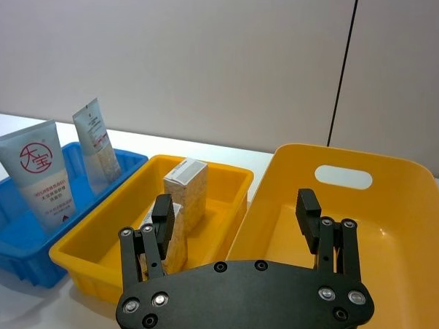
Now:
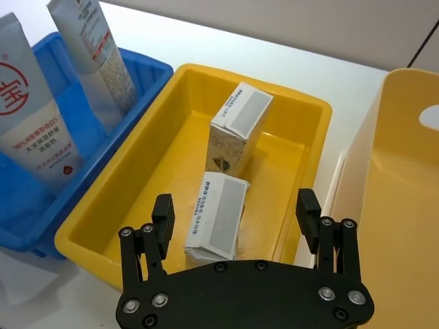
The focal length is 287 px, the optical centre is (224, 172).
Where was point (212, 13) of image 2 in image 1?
[185, 131]
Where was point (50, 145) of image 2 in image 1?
[57, 197]
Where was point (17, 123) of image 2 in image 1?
[41, 179]
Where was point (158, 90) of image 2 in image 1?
[136, 170]
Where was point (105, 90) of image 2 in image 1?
[99, 167]
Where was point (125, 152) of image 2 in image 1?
[107, 203]
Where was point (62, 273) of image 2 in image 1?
[47, 298]
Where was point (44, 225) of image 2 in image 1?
[43, 244]
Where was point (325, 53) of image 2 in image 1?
[266, 151]
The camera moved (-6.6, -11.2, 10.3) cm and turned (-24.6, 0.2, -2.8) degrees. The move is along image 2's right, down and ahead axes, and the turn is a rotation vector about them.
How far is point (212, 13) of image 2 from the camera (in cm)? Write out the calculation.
In image 1: (185, 131)
Lens distortion: small
Without the rotation = (185, 131) rotated by (24.6, -0.2, 2.8) degrees = (183, -15)
Shift in x = 183 - 212 = -29 px
Pixels from centre = 183 - 224 = -41 px
Depth = (focal length * move right - pixels from centre * move ahead) / shift = (287 * (-6.6) - (-41) * 10.3) / (-29) = (-1894.2 - (-422.3)) / (-29) = -1471.9 / (-29) = 50.8 cm
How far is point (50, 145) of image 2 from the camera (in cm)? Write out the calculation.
In image 1: (57, 197)
Lens distortion: small
Without the rotation = (57, 197) rotated by (24.6, -0.2, 2.8) degrees = (47, 60)
Shift in y = 60 - 145 = -85 px
Pixels from centre = 60 - 172 = -112 px
Depth = (focal length * move down - pixels from centre * move ahead) / shift = (287 * (-11.2) - (-112) * 10.3) / (-85) = (-3214.4 - (-1153.6)) / (-85) = -2060.8 / (-85) = 24.2 cm
